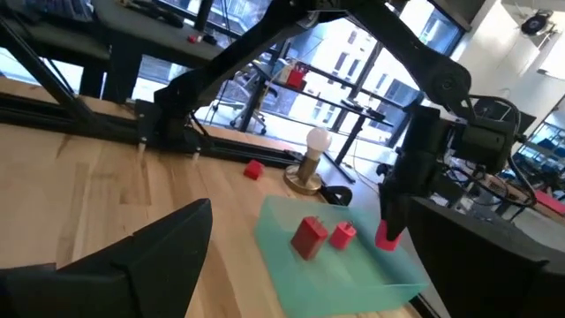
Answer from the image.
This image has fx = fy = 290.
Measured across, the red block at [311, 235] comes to 4.7 centimeters.
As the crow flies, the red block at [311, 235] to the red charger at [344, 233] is 9.6 centimeters.
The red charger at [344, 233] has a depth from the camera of 54.3 centimeters.
